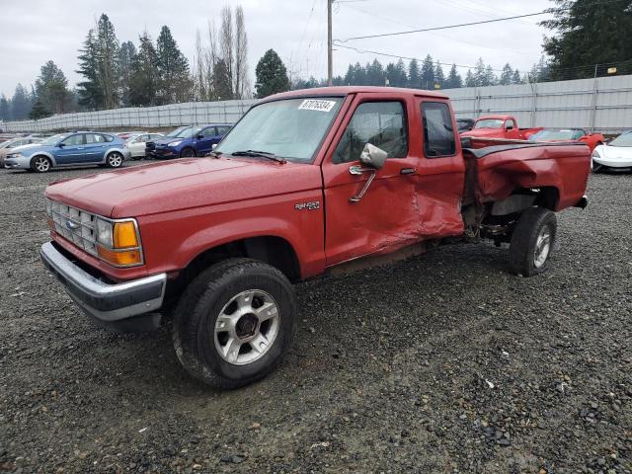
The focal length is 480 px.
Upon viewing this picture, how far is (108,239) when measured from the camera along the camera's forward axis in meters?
2.86

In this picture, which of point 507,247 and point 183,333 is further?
point 507,247

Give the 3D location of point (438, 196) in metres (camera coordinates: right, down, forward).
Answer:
(1.17, -0.39, 4.52)

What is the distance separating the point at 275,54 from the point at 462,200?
52030mm

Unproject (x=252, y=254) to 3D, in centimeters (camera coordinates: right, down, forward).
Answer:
(-47, 13, 355)

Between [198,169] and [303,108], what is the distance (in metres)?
1.08

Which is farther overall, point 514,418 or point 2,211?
point 2,211

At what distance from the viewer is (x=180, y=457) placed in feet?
8.71

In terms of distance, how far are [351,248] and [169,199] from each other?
59.8 inches

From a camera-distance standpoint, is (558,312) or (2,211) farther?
(2,211)

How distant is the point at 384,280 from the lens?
533 centimetres

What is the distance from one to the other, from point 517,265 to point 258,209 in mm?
3486

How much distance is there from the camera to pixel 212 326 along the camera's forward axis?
305 centimetres

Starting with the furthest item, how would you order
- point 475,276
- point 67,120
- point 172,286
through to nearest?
point 67,120
point 475,276
point 172,286

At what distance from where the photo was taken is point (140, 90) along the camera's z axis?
6819 centimetres

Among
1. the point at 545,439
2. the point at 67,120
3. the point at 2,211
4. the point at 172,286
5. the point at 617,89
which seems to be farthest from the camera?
the point at 67,120

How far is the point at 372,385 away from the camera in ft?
10.9

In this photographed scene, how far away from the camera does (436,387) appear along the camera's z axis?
3295 millimetres

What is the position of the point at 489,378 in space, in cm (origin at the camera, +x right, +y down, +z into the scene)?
(123, 101, 339)

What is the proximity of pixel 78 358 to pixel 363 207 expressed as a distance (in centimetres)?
255

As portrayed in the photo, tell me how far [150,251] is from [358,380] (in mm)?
1678

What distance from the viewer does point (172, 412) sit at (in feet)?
10.0

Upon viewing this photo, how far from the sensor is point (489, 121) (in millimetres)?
18359
